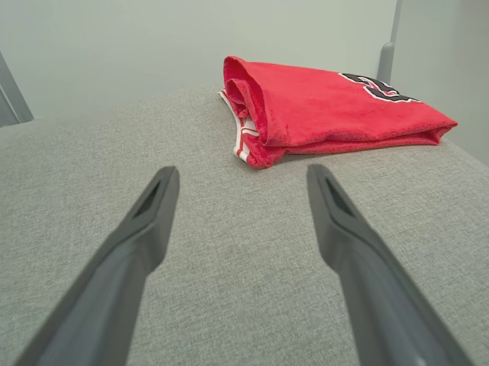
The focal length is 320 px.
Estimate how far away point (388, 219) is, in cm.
23.7
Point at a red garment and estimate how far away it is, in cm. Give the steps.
Position in the image: (310, 110)
Opposite edges: (231, 110), (439, 141)
Size in pixels = sqrt((439 - 231)^2 + (141 - 110)^2) = 210 px
Actual size: about 21.5 cm
Distance from the camera = focal length * actual size / size in pixels = 320 * 21.5 / 210 = 32.8 cm
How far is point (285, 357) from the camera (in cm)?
16.9
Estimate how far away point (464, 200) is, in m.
0.25
